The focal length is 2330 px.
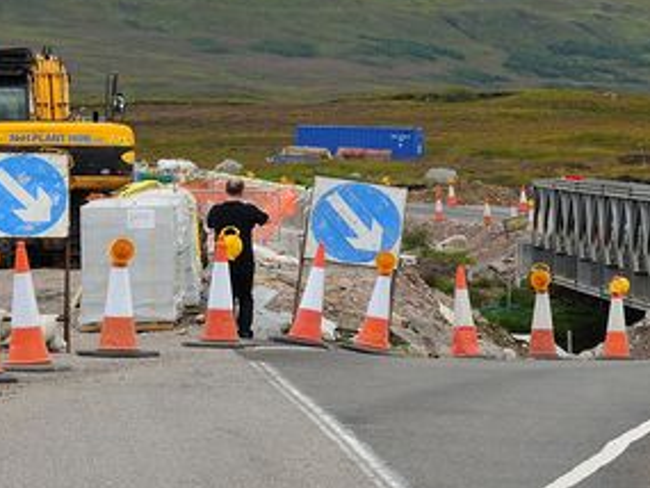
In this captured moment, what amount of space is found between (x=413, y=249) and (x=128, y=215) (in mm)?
27192

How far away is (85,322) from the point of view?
82.9 feet

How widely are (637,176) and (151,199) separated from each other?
5186 cm

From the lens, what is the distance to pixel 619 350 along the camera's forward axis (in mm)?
27974

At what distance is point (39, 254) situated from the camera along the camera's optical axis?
3907 cm

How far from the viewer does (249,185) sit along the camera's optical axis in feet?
179

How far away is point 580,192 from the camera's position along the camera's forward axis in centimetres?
4927

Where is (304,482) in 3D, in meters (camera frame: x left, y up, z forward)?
(0.12, -1.35, 13.20)

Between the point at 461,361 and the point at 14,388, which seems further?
the point at 461,361

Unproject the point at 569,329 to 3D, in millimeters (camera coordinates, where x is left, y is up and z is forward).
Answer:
(-4698, -1646, 44820)

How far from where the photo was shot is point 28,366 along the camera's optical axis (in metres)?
20.2

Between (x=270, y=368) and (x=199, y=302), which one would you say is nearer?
(x=270, y=368)

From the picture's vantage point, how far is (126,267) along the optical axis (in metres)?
21.5

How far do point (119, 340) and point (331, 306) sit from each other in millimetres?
8351

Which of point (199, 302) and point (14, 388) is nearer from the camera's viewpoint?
point (14, 388)

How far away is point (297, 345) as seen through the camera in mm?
23866

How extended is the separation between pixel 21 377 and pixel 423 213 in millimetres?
50863

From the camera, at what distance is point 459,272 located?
24516mm

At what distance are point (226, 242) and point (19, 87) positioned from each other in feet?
67.8

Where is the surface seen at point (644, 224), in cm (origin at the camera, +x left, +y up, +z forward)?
(-616, 37, 4490)

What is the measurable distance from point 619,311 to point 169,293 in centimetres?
564
